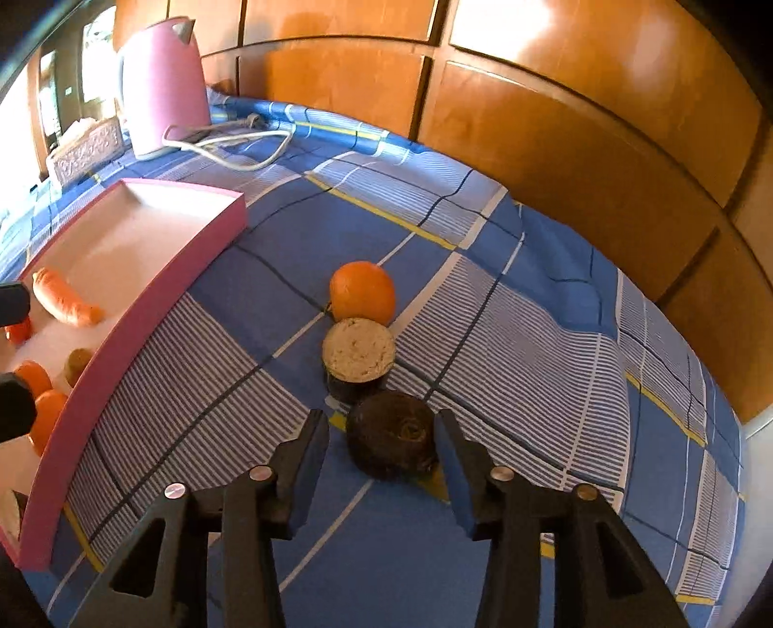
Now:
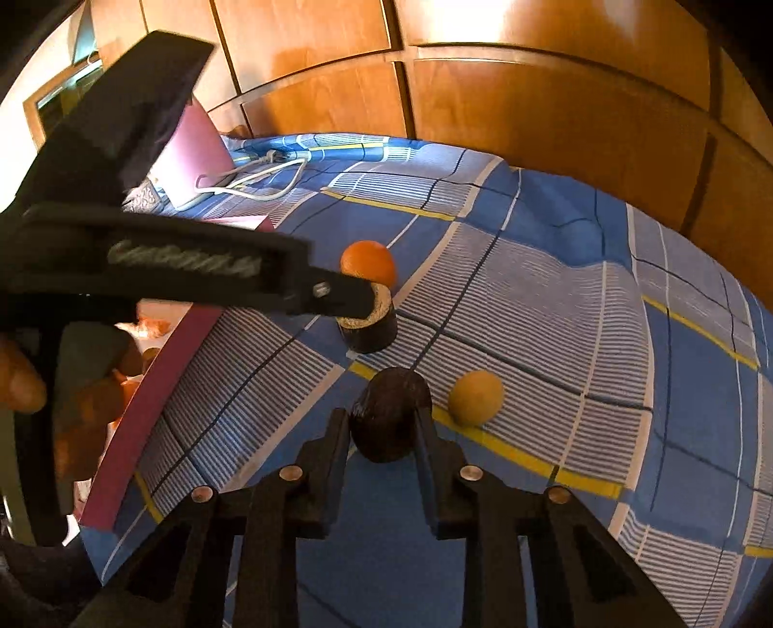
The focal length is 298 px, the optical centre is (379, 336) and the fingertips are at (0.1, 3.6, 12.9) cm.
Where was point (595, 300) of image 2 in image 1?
[586, 372]
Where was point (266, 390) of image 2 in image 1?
[224, 434]
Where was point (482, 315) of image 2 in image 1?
[479, 373]
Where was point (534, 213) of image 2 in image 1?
[535, 261]
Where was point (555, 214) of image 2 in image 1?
[554, 266]
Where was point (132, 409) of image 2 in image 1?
[62, 427]
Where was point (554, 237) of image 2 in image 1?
[552, 293]
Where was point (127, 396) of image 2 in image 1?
[51, 413]
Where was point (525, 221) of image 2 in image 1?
[526, 268]
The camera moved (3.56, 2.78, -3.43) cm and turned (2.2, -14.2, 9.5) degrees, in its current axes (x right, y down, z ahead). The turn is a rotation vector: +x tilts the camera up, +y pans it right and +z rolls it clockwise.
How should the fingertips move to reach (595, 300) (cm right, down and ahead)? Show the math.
Same point in image 1: (586, 372)
Lens distortion: large, but it mostly cancels out here
Corrected for the turn = (586, 372) rotated by (-2.2, 14.2, -9.5) degrees = (728, 343)
Shift in x = 728 - 595 = 133 px
Pixels from centre = 728 - 379 = 349 px
Depth = (focal length * move right - pixels from centre * move ahead) / shift = (298 * 3.56 - 349 * (-3.43)) / 133 = (1060.88 - (-1197.07)) / 133 = 2257.95 / 133 = 17.0 cm
Right of the camera ~ 15.3 cm
Down from the camera ~ -2.5 cm
From the fingertips = (right, down, depth) - fingertips = (15.3, -2.5, 17.0) - (0.1, 3.6, 12.9) = (15.2, -6.1, 4.1) cm
Is that point where the fingertips would close? no
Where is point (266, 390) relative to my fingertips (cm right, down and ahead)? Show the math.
Same point in image 1: (224, 434)
Lens distortion: too large to triangulate
Depth by eye ~ 16.9 cm
Right of the camera ~ -6.9 cm
Down from the camera ~ 3.3 cm
From the fingertips = (right, down, depth) - fingertips = (-6.9, 3.3, 16.9) - (0.1, 3.6, 12.9) = (-7.0, -0.3, 4.0) cm
Is that point where the fingertips would close? no
